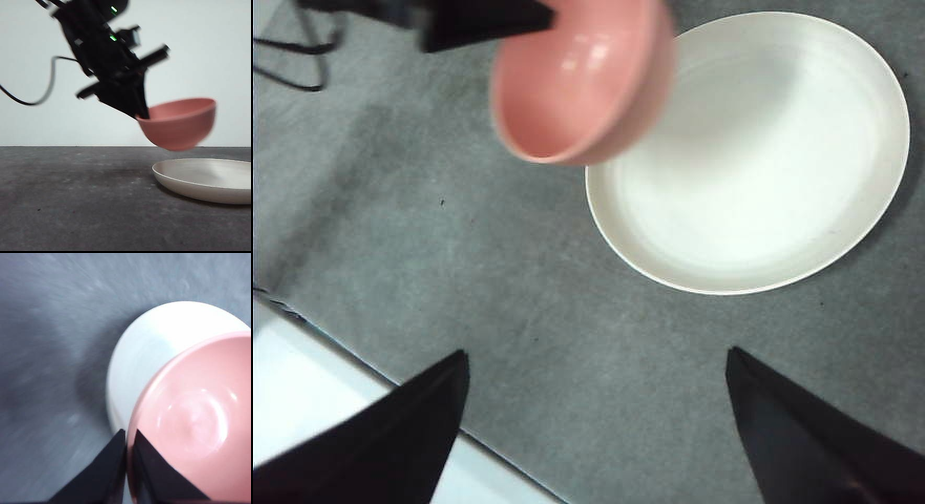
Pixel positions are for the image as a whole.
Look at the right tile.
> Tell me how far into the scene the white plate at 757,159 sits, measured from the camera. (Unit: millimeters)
I'd say 322 millimeters.
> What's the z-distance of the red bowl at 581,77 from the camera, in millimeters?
The depth is 315 millimeters.
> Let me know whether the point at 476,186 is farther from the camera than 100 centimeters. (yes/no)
no
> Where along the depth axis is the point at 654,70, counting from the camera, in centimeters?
25.4 centimeters, roughly.
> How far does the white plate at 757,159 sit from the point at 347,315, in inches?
approx 15.1 inches
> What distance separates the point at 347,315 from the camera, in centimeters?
44.6 centimeters.
